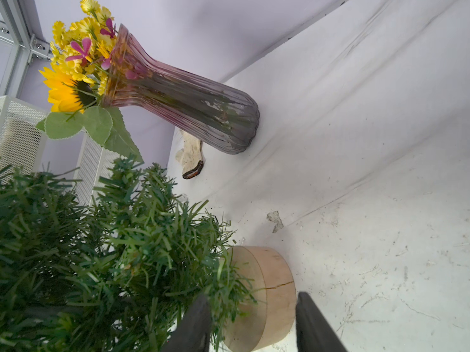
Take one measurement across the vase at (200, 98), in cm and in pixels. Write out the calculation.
Real span ≈ 21.0 cm
Opposite edges: (110, 64), (258, 121)
Span in pixels = sqrt((258 - 110)^2 + (121 - 64)^2) = 159 px
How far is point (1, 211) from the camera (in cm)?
13.1
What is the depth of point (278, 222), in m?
0.29
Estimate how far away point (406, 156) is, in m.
0.19
